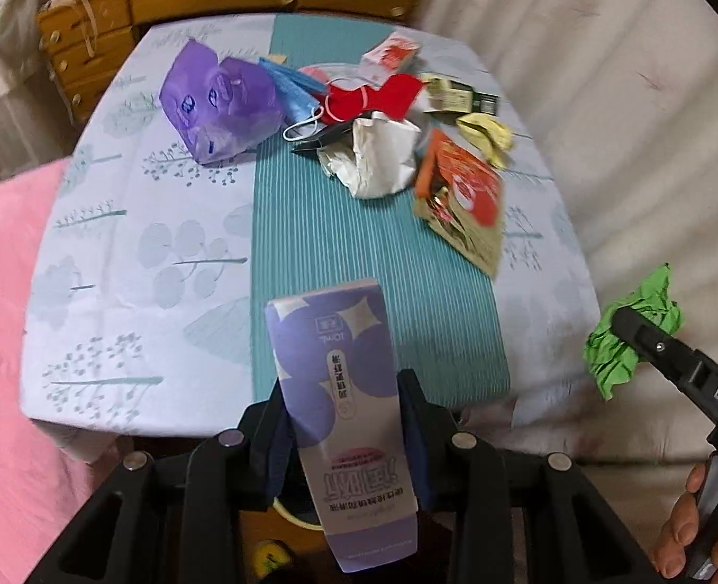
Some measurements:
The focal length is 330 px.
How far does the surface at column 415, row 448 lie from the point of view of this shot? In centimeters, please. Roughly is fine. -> 8 centimeters
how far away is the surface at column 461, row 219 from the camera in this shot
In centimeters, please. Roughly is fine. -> 29 centimeters
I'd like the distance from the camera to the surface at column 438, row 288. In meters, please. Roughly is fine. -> 0.29 meters
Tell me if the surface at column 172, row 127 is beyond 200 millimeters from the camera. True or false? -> true
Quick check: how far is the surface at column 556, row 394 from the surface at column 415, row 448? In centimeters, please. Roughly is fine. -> 44 centimeters
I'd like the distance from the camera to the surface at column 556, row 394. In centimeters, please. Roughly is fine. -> 41 centimeters
